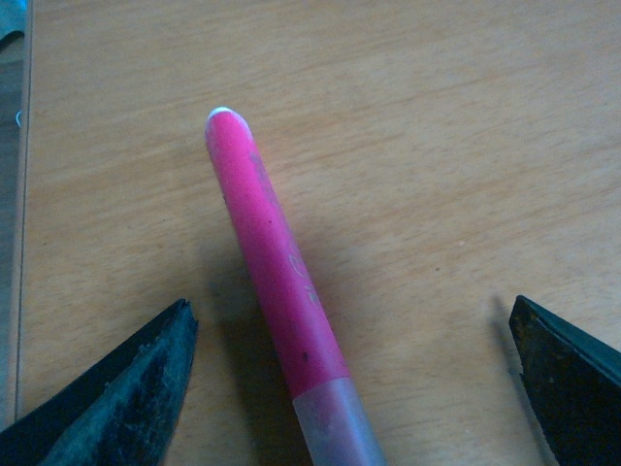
Please report the distance between the lens and the pink marker at <281, 282>. Use millimetres.
Answer:
99
Between the spot at <194, 214> and the spot at <516, 72>, which is nearer the lens?
Answer:
spot at <194, 214>
Looking at this photo, what's the depth of the spot at <111, 52>? Use millimetres.
Answer:
176
What distance separates the spot at <594, 270> from the camera? Use millimetres.
Answer:
117
Could you check which is nearer to the camera, the spot at <528, 221> or the spot at <479, 440>?
Answer:
spot at <479, 440>
The spot at <522, 157> — depth? Use millimetres.
Answer:
140
How far is the pink marker at <281, 282> from the spot at <594, 270>? Use millimetres.
Answer:
96
